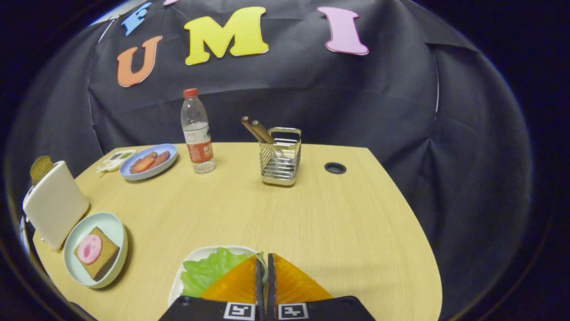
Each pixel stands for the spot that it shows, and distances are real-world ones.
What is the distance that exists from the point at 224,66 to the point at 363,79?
537mm

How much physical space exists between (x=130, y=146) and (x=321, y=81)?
1.011 meters

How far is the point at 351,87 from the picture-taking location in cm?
58.6

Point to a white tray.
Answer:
(198, 255)

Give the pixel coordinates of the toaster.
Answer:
(55, 204)

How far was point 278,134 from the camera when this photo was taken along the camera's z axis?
0.704 meters

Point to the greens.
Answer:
[212,272]

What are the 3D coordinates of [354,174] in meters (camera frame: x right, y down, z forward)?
(0.172, 0.037, 0.417)

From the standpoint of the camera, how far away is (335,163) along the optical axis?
0.466 meters

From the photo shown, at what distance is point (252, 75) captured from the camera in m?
0.594

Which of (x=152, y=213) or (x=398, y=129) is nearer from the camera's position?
(x=152, y=213)

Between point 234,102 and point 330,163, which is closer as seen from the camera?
point 330,163

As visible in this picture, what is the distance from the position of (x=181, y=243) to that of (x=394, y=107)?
0.814 meters

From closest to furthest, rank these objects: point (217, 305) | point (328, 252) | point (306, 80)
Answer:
point (217, 305), point (328, 252), point (306, 80)

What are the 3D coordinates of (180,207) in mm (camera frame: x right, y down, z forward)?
(-207, 102, 297)

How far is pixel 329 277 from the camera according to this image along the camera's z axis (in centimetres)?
17.4

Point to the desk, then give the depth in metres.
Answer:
(242, 208), 0.306 metres

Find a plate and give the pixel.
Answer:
(118,233)

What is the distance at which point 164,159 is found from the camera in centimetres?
45.8

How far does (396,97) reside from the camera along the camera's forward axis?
0.559m

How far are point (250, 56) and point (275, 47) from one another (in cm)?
10.5

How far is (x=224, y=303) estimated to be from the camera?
0.052 meters

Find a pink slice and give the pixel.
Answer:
[89,249]
